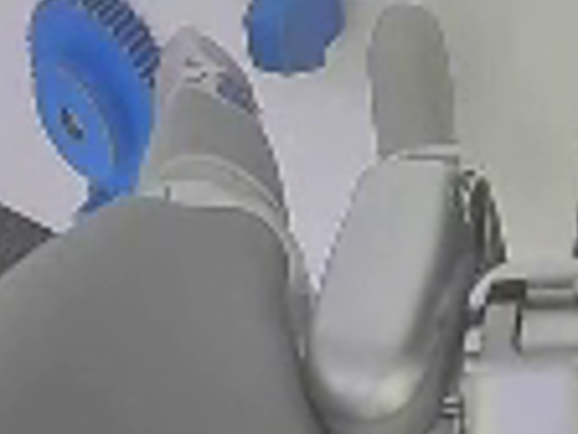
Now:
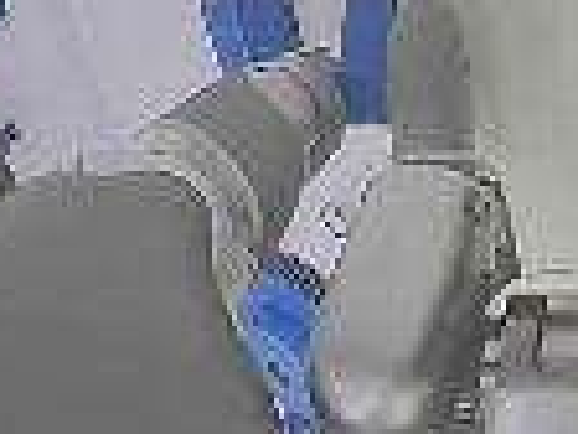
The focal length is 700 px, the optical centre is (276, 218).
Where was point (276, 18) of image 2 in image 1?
out of view
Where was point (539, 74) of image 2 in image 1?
out of view
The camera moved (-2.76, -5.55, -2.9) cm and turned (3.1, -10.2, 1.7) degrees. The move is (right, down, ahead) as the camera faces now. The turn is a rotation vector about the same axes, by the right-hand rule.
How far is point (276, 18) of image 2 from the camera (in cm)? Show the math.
Match in image 1: out of view, so can't triangulate
Depth ≈ 15.7 cm
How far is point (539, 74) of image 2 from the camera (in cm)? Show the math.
Match in image 1: out of view, so can't triangulate
Depth ≈ 13.1 cm
